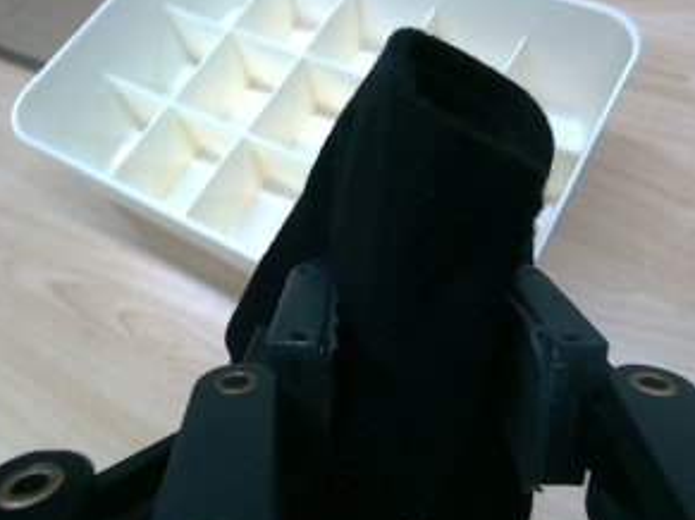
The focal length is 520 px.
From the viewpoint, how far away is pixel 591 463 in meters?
0.070

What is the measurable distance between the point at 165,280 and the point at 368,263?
27.4cm

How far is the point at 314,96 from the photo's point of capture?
347mm

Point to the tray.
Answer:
(101,168)

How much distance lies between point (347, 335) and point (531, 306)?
0.096 feet

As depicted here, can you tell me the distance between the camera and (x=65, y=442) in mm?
296

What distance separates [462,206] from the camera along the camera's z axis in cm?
7.1

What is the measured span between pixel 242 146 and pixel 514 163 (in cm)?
25.4

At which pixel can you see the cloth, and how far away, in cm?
(435, 254), 7.3 cm

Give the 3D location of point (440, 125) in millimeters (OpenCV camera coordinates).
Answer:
(12, -18, 67)

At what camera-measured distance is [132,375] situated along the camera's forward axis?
0.305 metres

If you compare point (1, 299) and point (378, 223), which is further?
point (1, 299)

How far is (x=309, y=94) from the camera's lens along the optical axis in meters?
0.343

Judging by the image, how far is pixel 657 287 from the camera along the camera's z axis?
0.893ft

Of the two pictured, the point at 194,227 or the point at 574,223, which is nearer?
the point at 194,227

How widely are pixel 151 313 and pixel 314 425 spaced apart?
0.882ft

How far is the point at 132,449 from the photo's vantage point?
288 mm

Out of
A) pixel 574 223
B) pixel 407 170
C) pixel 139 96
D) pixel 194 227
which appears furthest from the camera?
pixel 139 96

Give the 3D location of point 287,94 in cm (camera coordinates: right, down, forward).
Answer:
(-3.7, -10.3, 32.4)
